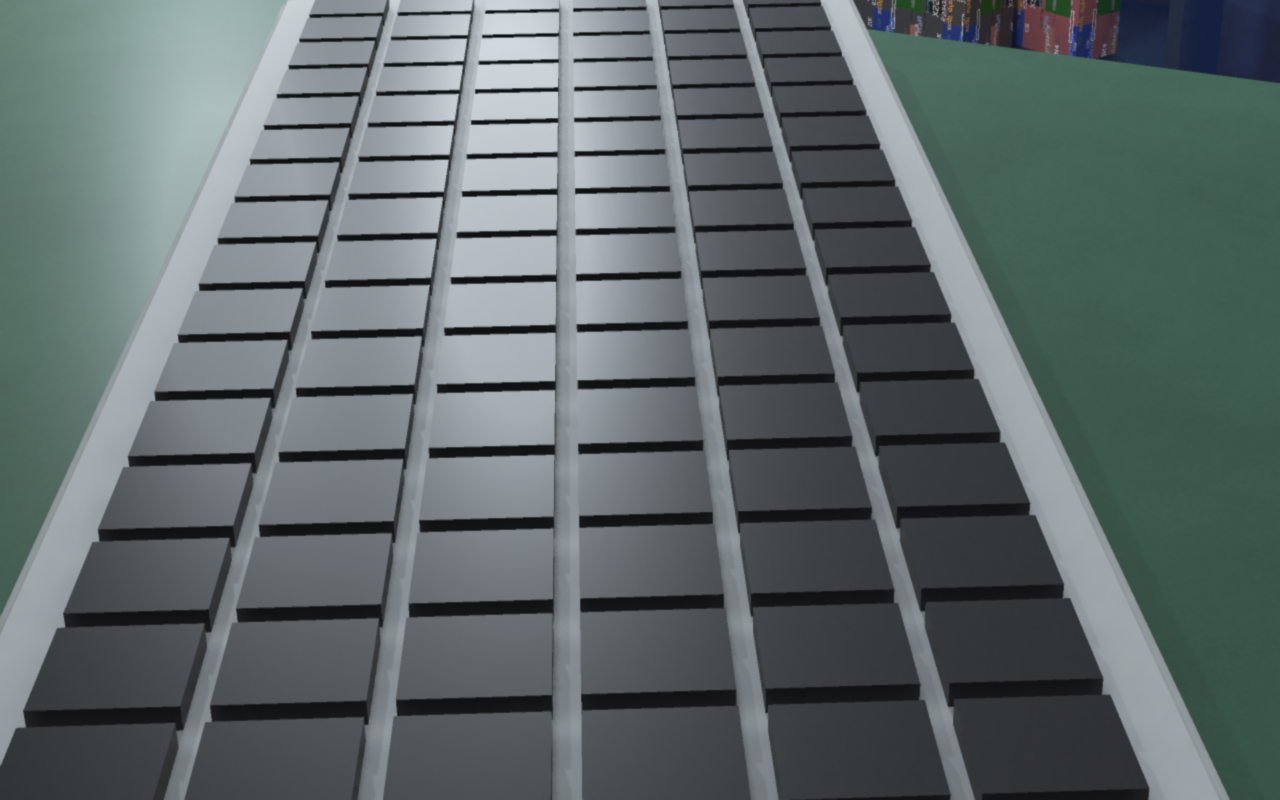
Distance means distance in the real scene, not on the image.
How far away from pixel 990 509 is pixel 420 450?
0.242ft

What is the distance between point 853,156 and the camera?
0.365 metres

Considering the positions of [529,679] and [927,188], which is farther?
[927,188]

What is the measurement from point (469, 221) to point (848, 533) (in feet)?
0.381

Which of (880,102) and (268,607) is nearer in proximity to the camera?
(268,607)

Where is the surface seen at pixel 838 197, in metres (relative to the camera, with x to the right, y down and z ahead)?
(0.033, -0.033, 0.347)

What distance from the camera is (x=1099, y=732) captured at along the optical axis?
0.209m

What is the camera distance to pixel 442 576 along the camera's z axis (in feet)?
0.780

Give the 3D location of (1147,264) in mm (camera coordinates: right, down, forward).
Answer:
(88, -23, 364)

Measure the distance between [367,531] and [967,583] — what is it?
71 millimetres

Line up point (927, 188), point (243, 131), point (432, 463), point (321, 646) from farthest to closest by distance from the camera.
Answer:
point (243, 131) > point (927, 188) > point (432, 463) > point (321, 646)

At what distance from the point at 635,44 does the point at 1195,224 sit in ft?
0.394

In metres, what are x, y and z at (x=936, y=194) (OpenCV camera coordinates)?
(0.050, -0.035, 0.356)

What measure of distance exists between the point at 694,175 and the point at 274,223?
7.1 cm

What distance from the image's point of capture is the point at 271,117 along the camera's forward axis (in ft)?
1.279

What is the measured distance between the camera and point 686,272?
1.071 ft

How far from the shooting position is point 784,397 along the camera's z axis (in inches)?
10.97

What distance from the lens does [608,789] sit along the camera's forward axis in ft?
0.660

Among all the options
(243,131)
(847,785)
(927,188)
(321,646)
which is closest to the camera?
(847,785)

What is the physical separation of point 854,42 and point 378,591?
9.35 inches

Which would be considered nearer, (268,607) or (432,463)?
(268,607)

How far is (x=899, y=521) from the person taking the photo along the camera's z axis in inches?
9.92

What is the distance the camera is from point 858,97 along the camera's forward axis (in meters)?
0.396
